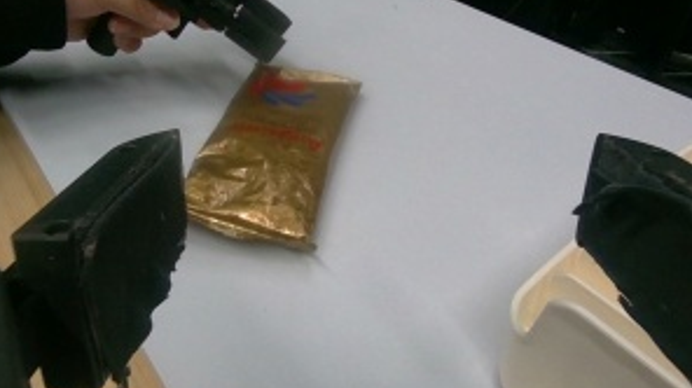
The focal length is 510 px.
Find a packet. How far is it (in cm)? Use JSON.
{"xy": [253, 185], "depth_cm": 30.7}
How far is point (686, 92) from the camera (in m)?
1.753
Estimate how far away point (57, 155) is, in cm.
35.6
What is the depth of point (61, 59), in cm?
46.5
